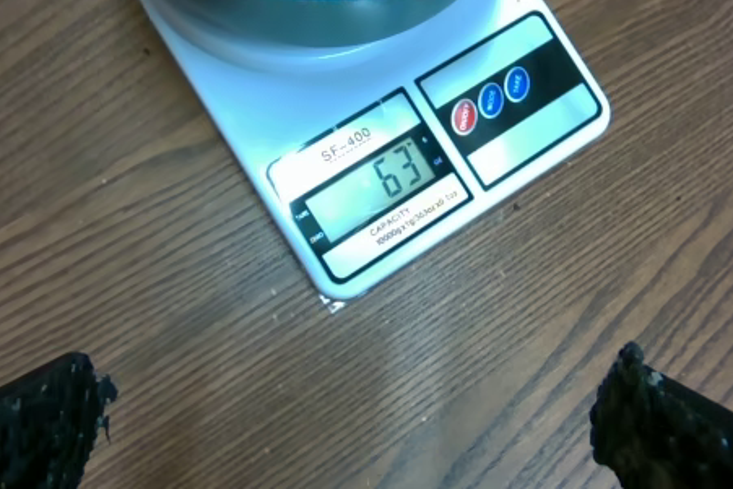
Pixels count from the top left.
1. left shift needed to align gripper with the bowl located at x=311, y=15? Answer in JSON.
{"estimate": true}
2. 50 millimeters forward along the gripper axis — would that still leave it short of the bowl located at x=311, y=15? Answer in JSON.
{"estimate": true}
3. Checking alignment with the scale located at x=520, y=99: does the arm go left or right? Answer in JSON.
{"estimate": "right"}
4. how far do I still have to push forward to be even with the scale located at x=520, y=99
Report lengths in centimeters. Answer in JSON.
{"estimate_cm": 15.4}
